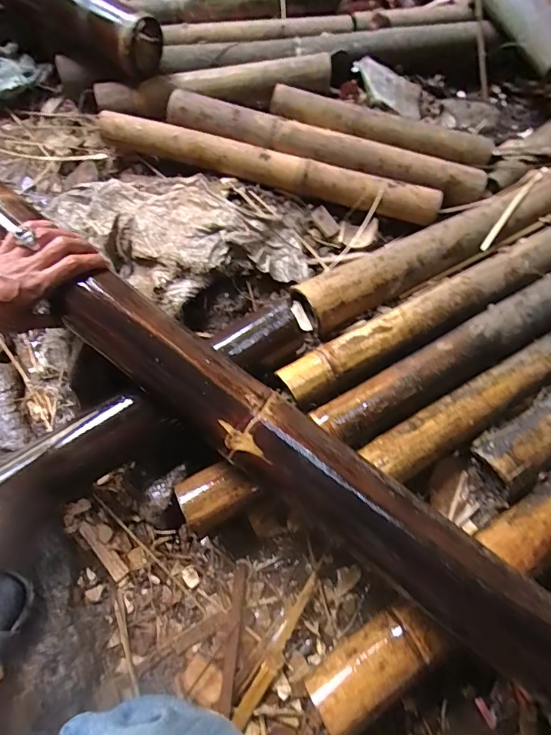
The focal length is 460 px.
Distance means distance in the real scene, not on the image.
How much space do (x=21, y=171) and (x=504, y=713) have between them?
1.094 metres

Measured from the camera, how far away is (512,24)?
0.796 m

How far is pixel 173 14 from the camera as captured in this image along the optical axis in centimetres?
89.9

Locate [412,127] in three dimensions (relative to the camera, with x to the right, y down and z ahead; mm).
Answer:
(233, -408, 774)

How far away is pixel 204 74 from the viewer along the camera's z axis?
0.798m

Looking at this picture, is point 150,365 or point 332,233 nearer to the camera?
point 150,365

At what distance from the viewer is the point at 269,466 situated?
464 mm

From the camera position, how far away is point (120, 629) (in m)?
0.545

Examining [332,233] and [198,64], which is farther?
[198,64]

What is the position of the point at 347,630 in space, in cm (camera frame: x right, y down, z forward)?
(8.7, 31.8, 55.0)

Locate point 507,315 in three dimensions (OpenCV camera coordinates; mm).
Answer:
(324, -72, 635)

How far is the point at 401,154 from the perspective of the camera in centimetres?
73.8

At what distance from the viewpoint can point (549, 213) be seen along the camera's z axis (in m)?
0.741

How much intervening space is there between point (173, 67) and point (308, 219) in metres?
0.403

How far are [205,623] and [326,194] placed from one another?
0.646m

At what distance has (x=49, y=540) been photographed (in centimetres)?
55.9

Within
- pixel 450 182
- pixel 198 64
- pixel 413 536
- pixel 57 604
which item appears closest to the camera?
pixel 413 536

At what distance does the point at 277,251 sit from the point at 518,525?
0.496 metres

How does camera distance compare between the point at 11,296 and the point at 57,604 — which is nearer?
the point at 11,296

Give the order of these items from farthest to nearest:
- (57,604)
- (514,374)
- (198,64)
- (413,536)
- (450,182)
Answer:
(198,64) > (450,182) > (514,374) > (57,604) > (413,536)

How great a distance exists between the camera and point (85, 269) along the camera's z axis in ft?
1.674

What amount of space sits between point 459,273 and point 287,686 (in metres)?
0.608

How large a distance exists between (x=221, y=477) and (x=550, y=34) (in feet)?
2.929
